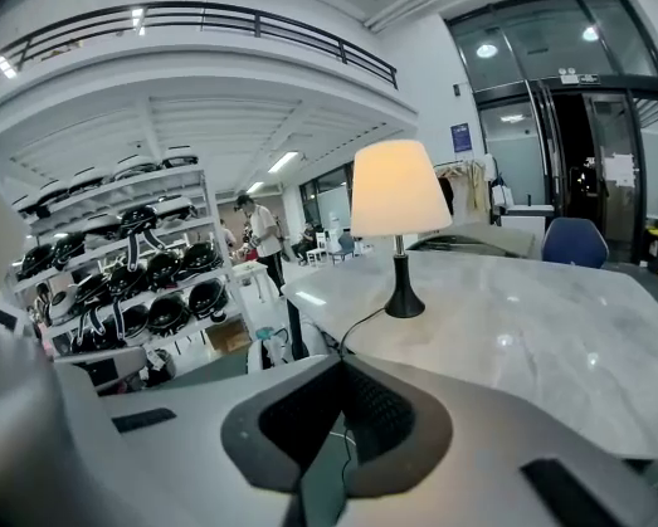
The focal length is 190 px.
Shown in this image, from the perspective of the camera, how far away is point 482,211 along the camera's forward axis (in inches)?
88.61

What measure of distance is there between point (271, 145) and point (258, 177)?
5.952 ft

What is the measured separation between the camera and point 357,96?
1955 mm

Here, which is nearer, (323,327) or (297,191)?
(323,327)

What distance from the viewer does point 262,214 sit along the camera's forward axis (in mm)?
2587

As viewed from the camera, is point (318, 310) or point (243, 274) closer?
point (318, 310)

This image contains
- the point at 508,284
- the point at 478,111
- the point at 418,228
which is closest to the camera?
the point at 418,228

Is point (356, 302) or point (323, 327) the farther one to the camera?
point (356, 302)

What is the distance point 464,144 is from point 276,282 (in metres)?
3.666

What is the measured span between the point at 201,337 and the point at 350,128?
425.5 cm

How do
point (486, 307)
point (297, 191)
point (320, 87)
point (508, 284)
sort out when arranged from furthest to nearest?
1. point (297, 191)
2. point (320, 87)
3. point (508, 284)
4. point (486, 307)

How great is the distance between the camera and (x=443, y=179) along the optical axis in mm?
2636

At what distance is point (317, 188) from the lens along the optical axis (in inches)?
200.45

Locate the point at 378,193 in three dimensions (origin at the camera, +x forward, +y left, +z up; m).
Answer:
(0.322, -0.087, 0.126)

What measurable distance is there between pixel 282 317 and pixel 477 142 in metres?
3.789

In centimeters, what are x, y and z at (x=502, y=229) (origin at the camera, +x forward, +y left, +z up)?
(179.2, -210.6, 42.1)

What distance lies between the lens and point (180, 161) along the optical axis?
1167 mm

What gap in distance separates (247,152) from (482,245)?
4.308 metres

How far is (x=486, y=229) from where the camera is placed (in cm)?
188.9

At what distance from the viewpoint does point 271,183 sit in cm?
506.9

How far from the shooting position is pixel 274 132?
2940mm

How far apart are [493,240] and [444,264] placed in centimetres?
154.0

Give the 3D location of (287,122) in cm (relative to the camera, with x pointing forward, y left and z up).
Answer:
(259.9, 68.1, 221.9)
